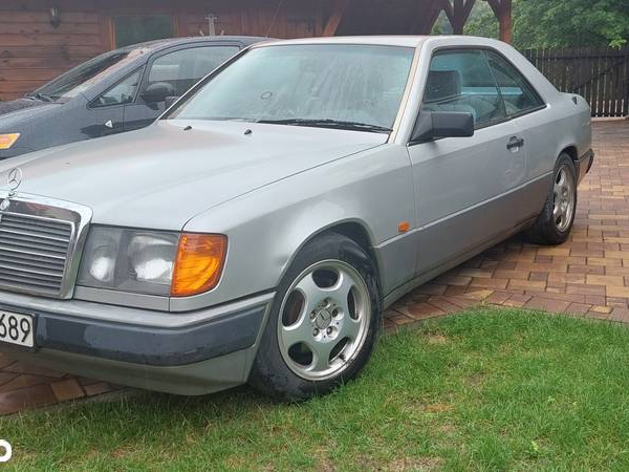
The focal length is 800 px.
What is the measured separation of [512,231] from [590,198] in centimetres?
294

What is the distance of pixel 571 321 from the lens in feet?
12.8

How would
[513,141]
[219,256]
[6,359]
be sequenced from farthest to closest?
[513,141] → [6,359] → [219,256]

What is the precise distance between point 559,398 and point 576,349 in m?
0.54

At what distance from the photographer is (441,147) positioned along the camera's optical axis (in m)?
3.93

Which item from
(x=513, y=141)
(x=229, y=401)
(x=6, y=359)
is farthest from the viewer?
(x=513, y=141)

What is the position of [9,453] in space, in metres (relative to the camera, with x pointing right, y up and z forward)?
(-1.08, -0.78, 2.92)

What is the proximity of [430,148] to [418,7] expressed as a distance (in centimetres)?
1381

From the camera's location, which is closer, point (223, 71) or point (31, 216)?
point (31, 216)

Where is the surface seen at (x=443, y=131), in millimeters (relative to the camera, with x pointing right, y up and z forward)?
(602, 485, 3692)

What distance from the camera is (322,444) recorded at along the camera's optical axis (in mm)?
2866

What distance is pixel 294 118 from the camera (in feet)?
13.2

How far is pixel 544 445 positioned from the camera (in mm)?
2754

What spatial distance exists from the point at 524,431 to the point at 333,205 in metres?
1.13

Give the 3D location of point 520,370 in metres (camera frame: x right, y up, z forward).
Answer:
(0.87, -0.57, 3.33)

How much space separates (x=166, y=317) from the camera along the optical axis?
2.66 m

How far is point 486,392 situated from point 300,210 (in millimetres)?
1034

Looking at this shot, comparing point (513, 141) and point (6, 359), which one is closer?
point (6, 359)

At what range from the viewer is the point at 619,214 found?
663 cm

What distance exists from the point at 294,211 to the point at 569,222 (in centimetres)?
327

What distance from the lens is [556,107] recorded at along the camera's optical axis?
17.6ft

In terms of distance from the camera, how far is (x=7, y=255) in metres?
2.94

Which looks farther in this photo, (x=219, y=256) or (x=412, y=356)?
(x=412, y=356)
